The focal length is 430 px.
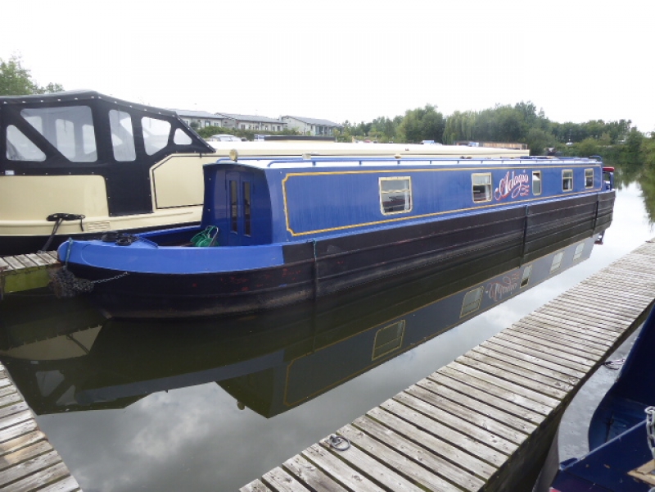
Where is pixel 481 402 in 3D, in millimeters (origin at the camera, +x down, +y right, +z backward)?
(1197, 1178, -3262)

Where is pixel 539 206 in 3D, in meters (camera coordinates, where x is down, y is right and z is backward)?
(-1.00, 5.35, -10.70)

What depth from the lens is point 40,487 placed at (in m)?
2.36

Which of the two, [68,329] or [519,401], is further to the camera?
[68,329]

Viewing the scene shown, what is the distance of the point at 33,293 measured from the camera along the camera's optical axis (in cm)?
625

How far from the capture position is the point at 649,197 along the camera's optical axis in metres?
20.3

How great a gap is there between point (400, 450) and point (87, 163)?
627 centimetres

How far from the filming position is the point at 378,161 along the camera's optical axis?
298 inches

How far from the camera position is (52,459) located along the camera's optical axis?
101 inches

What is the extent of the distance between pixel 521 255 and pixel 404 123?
4692 cm

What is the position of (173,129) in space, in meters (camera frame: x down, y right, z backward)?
(-2.06, -2.73, -7.55)

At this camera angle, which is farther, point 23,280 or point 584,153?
point 584,153

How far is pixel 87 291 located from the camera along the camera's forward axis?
17.6 ft

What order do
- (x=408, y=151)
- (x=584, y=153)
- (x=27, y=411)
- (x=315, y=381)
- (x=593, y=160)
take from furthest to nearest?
1. (x=584, y=153)
2. (x=593, y=160)
3. (x=408, y=151)
4. (x=315, y=381)
5. (x=27, y=411)

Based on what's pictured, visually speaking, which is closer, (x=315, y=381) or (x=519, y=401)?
(x=519, y=401)

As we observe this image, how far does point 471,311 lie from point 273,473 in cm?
499

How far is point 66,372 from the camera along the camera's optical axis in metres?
4.88

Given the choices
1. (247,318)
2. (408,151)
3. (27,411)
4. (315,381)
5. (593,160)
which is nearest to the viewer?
(27,411)

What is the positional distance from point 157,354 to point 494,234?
24.1 ft

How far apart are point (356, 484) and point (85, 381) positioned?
365 centimetres

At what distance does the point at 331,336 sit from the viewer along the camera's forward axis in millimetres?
5809

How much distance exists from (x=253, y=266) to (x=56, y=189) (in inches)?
136

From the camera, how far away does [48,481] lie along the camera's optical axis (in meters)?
2.40
